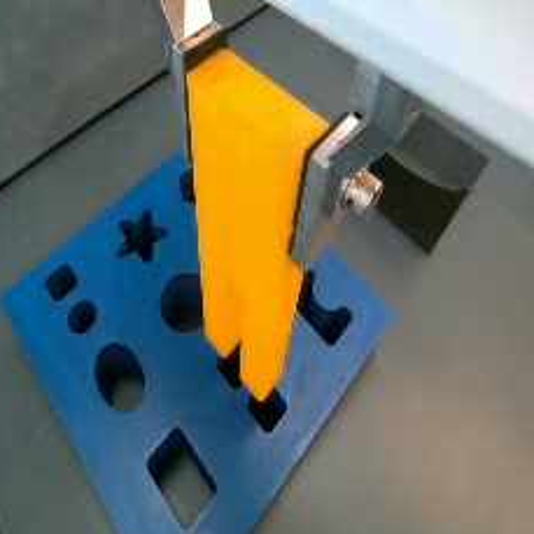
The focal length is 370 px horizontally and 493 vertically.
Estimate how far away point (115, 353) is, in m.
0.29
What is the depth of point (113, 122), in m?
0.46
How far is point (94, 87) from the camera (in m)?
0.45
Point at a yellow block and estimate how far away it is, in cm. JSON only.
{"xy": [250, 141], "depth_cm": 12.3}
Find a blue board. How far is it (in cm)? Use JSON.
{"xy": [117, 304], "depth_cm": 29.3}
